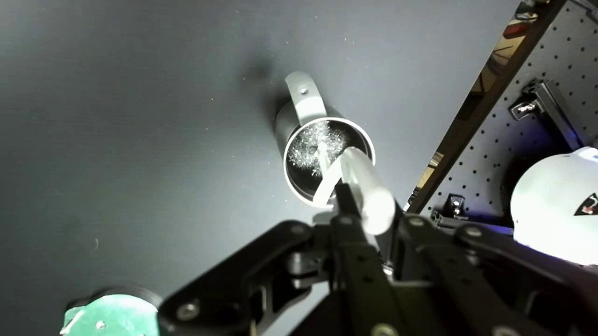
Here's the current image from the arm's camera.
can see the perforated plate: Yes.
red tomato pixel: Can't see any red tomato.
